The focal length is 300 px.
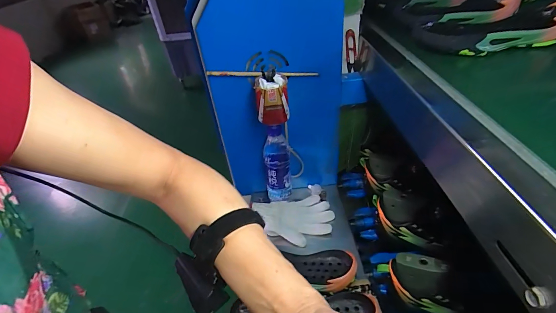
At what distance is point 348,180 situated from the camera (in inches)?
34.14

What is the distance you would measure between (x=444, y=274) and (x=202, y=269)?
42.5cm

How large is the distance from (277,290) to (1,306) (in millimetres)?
181

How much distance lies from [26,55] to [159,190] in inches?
6.51

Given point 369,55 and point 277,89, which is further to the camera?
point 369,55

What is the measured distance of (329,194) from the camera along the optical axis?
2.676 feet

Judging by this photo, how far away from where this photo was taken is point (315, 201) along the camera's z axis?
76.2 cm

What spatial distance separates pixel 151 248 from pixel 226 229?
48.42 inches

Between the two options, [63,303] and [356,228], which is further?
[356,228]

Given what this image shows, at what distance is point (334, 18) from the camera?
2.073 ft

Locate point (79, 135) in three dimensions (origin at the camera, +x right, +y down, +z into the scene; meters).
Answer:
(-0.151, -0.016, 0.229)

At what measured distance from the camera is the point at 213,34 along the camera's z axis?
1.149 meters

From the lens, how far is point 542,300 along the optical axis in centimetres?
23.5

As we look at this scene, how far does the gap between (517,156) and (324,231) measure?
0.450m

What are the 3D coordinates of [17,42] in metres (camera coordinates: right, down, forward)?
(-0.174, -0.076, 0.201)

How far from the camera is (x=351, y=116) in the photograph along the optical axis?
0.716m

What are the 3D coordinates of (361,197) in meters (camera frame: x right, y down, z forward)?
(0.229, 0.113, 0.822)

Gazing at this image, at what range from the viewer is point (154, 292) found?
1344 millimetres

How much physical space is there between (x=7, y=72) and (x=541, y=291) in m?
0.416

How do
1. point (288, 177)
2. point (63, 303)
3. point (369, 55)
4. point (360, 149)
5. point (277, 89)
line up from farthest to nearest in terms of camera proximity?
point (360, 149) > point (288, 177) > point (369, 55) > point (277, 89) > point (63, 303)

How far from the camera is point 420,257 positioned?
534mm

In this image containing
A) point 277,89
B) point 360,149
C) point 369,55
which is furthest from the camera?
point 360,149

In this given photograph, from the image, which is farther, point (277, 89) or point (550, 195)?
point (277, 89)
